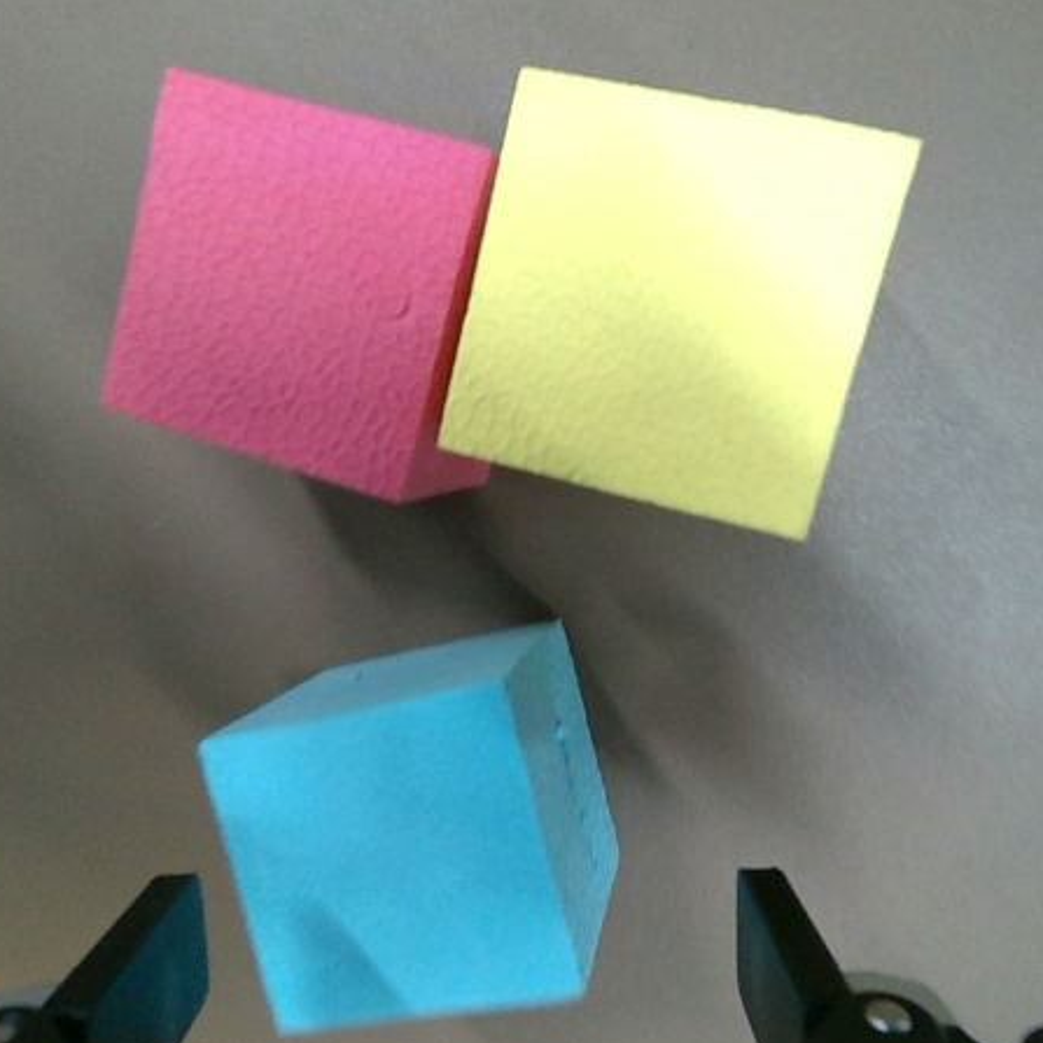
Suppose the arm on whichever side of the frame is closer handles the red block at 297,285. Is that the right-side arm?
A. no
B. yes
A
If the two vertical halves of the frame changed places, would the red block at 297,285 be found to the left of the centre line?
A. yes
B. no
B
